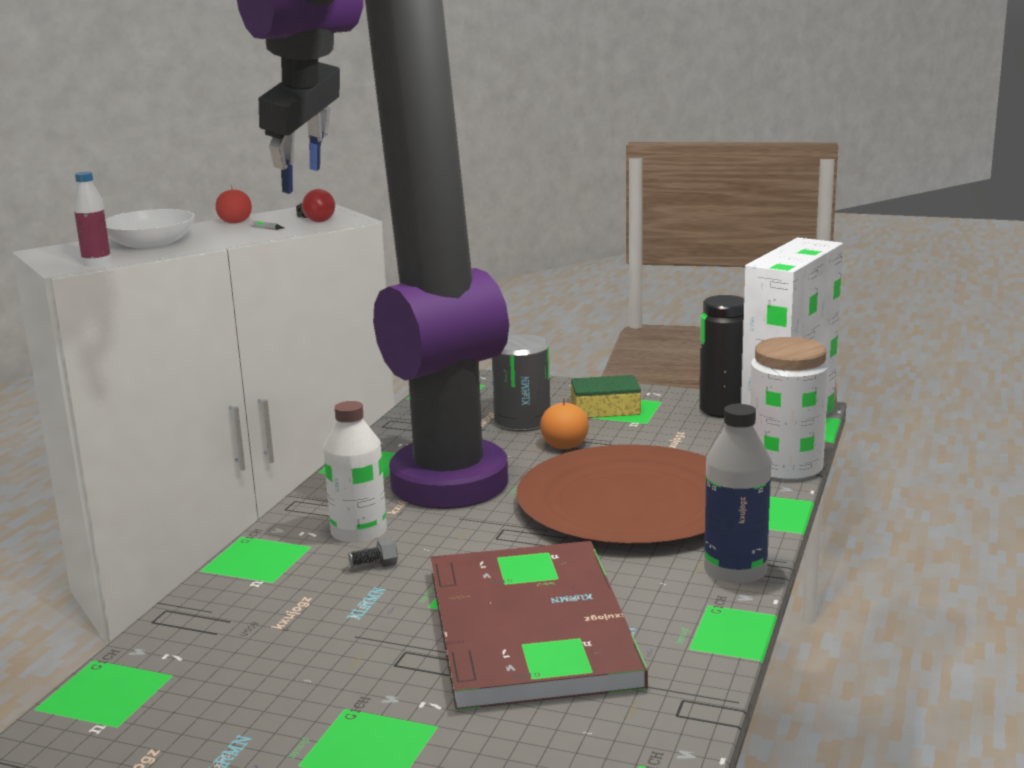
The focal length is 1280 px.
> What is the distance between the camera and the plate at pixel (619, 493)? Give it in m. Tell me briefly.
1.46 meters.
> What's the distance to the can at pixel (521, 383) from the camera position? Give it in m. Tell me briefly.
Around 1.62 meters.
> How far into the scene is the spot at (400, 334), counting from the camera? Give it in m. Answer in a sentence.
That's 1.40 meters.
